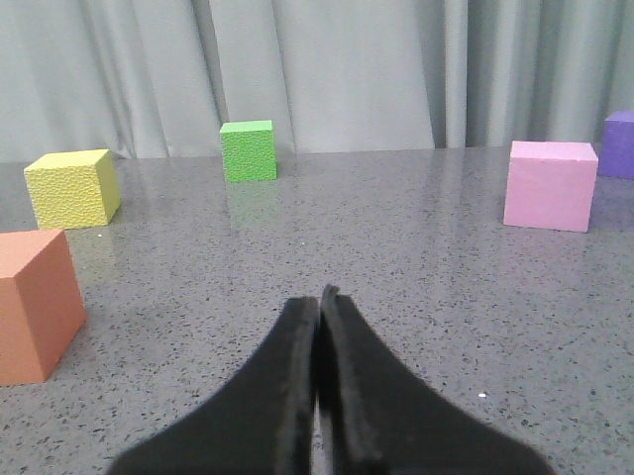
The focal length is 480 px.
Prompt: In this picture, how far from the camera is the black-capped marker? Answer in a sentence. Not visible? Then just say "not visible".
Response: not visible

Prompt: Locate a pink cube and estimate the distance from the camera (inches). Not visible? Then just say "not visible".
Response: (x=551, y=185), 15.3 inches

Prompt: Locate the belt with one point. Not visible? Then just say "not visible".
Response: not visible

